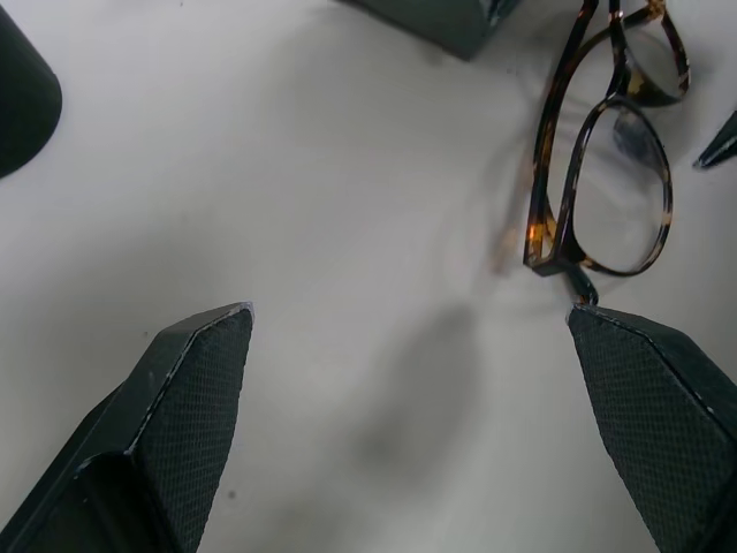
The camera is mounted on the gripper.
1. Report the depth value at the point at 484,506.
11.5 centimeters.
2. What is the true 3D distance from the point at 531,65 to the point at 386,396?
13.1 centimeters.
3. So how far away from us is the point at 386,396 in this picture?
12.7 centimeters.
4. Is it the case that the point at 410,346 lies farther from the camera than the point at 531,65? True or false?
False.
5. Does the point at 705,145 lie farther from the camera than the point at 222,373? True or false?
True.
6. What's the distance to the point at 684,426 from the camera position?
6.4 centimeters.
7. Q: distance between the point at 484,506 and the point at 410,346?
4.5 centimeters.
